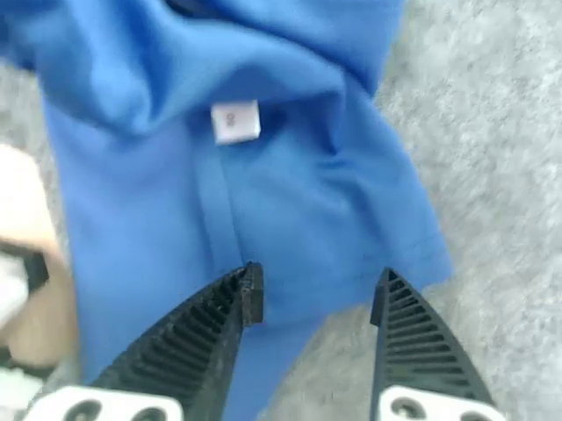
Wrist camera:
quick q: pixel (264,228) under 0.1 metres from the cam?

No

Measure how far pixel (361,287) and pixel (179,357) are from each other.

Around 0.093 metres

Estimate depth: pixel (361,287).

Around 0.164 metres

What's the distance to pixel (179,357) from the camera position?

Around 0.088 metres

